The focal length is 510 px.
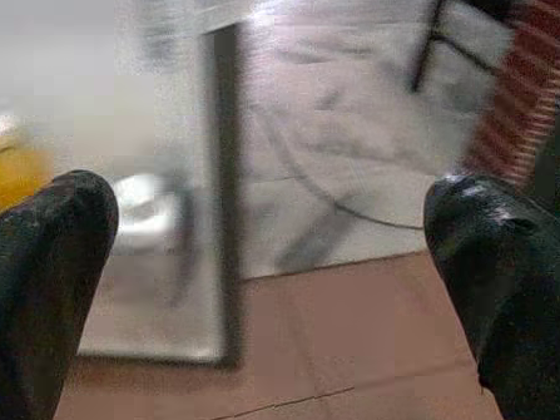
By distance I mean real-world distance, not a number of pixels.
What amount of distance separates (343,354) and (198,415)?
0.279 m

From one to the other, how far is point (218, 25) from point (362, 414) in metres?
0.713

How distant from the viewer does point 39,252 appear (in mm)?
68

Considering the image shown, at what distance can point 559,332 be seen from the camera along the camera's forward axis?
2.68 inches

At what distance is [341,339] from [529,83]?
0.620 meters

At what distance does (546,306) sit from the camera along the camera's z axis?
7.0 cm

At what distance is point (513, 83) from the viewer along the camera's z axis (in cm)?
106.1

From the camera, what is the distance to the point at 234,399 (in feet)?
2.870

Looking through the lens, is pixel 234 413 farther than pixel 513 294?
Yes

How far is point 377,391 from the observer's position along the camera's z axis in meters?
0.911

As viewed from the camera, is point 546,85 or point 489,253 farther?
point 546,85

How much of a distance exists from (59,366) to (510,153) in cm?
115.9

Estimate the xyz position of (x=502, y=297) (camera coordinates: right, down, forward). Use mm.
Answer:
(33, 13, 78)

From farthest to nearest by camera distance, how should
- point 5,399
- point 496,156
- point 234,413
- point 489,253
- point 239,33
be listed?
point 496,156
point 234,413
point 239,33
point 489,253
point 5,399

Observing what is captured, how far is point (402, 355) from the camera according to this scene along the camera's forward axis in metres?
0.959

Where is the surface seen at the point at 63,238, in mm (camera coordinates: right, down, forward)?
(-32, 4, 74)

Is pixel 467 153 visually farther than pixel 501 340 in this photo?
Yes

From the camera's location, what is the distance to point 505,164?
111.8 centimetres

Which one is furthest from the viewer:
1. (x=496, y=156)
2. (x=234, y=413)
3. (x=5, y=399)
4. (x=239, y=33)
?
(x=496, y=156)

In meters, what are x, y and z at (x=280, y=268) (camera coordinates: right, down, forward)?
(-0.002, 0.120, 1.058)

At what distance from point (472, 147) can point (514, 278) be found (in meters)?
1.218

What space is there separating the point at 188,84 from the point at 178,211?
0.133m

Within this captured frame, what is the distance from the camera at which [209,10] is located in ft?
1.295
